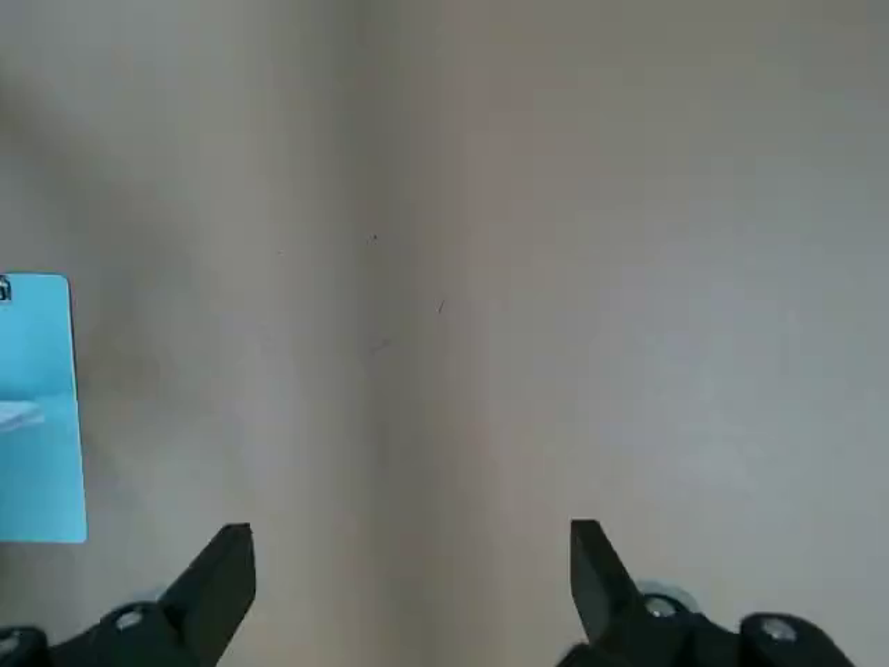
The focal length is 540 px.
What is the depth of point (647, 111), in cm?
53.7
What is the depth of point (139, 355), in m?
0.583
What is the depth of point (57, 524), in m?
0.605
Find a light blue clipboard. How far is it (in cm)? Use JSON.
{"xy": [42, 466], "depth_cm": 59.6}
